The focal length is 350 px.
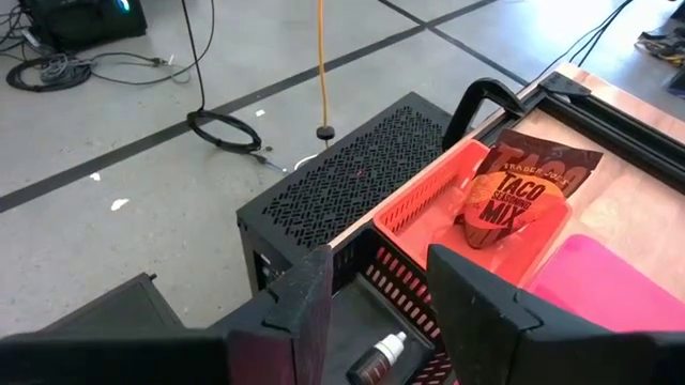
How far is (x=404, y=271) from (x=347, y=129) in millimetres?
1434

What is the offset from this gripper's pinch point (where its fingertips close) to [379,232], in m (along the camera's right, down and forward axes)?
(0.015, 0.008, 0.150)

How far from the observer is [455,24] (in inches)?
99.46

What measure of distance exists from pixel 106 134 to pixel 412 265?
160.3 centimetres

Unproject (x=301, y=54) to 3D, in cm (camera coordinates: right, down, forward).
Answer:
(-25.4, -81.9, 199.2)

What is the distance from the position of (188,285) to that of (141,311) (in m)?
0.55

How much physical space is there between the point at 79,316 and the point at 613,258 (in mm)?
721

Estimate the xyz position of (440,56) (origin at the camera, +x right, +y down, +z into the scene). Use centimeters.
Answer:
(60.8, -89.5, 220.8)

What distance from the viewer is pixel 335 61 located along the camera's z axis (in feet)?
6.57

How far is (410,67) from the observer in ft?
6.78

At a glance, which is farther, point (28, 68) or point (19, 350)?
point (28, 68)

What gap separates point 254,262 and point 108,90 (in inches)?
55.12

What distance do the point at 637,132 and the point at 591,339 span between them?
22.51 inches

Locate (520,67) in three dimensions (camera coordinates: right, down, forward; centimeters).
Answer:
(114.8, -84.0, 225.3)

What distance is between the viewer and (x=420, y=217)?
1.099 feet

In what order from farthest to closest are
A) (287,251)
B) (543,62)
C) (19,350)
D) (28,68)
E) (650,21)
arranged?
(650,21) → (543,62) → (28,68) → (287,251) → (19,350)

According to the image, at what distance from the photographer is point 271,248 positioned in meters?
0.62

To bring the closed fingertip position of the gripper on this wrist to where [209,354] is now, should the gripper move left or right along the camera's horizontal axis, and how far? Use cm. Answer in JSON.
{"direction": "left", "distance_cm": 2.4}

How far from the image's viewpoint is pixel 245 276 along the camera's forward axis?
3.732 ft

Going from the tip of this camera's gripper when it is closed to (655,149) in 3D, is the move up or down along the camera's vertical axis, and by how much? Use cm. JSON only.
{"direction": "up", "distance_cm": 8.1}

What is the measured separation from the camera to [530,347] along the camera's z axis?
55 mm

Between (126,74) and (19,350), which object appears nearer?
(19,350)

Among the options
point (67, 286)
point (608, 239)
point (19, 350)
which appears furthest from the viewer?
point (67, 286)

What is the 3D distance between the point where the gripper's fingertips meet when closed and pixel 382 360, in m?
0.16

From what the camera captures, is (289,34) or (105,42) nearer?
(105,42)

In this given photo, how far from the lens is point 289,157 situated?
1.48 metres

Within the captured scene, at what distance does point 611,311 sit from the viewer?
0.28 metres
